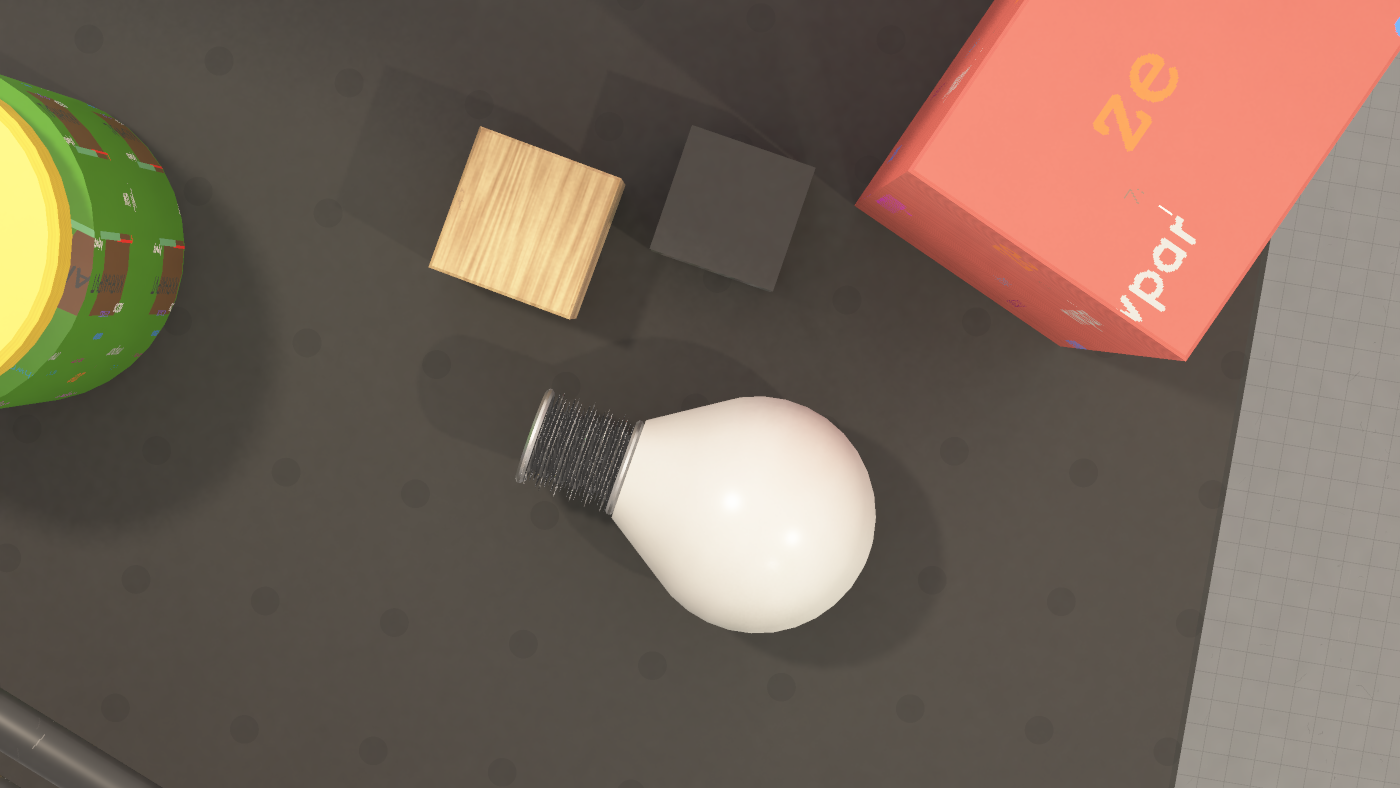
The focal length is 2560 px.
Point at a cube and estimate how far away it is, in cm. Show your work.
Location: (732, 208)
Edge pixels: (710, 271), (753, 146)
Size in the image = √((753 - 710)² + (271 - 146)²) = 132 px
Physical size ≈ 3.3 cm
Distance from the camera = focal length · physical size / size in the image = 2560 · 3.3 / 132 = 64.0 cm
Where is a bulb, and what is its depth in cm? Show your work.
Location: (722, 502)
Edge pixels: (527, 438), (869, 552)
Size in the image = √((869 - 527)² + (552 - 438)²) = 360 px
Physical size ≈ 8.9 cm
Distance from the camera = focal length · physical size / size in the image = 2560 · 8.9 / 360 = 63.3 cm
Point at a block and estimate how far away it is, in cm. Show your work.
Location: (527, 223)
Edge pixels: (454, 196), (600, 250)
Size in the image = √((600 - 454)² + (250 - 196)²) = 156 px
Physical size ≈ 3.9 cm
Distance from the camera = focal length · physical size / size in the image = 2560 · 3.9 / 156 = 64.0 cm
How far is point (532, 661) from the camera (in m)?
0.675
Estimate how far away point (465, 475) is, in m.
0.674
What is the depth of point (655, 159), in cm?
67.1
